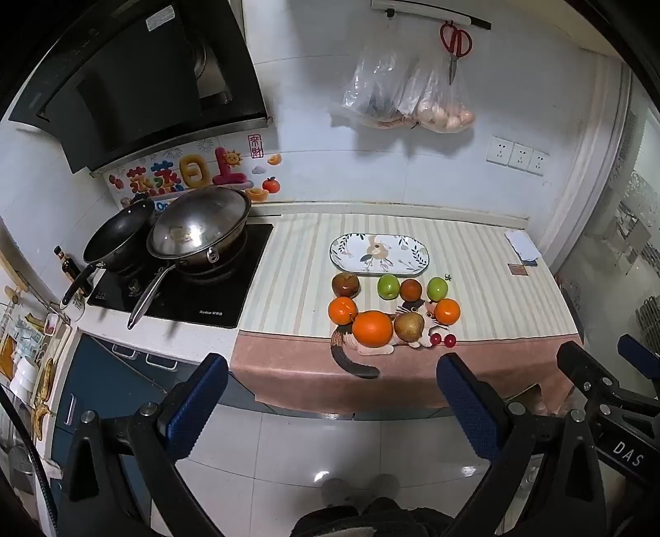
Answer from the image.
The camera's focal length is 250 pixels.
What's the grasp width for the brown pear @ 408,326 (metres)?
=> approx. 0.064 metres
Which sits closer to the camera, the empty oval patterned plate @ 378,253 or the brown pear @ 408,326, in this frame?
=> the brown pear
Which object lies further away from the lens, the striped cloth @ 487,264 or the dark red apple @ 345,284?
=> the striped cloth
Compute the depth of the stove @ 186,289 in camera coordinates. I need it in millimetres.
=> approx. 654 millimetres
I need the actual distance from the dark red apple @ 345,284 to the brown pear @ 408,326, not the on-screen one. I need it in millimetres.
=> approx. 177 millimetres
